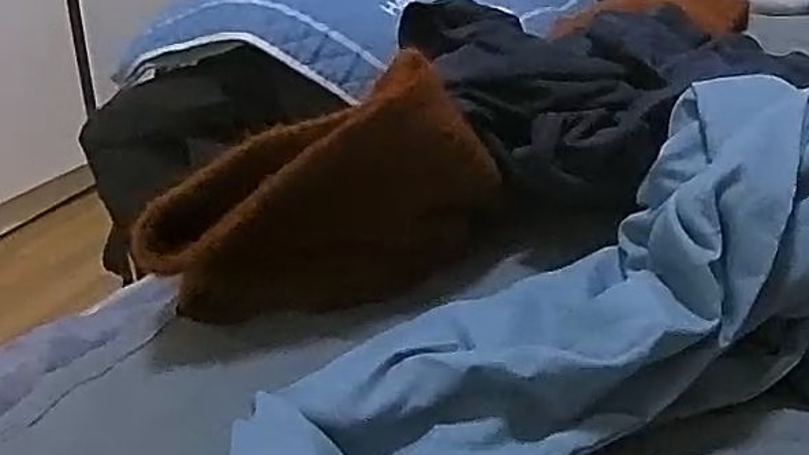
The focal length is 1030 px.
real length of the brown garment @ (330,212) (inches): 6.5
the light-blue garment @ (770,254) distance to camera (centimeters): 36.2
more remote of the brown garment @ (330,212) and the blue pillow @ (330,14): blue pillow
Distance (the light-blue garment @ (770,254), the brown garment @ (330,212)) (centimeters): 20.5
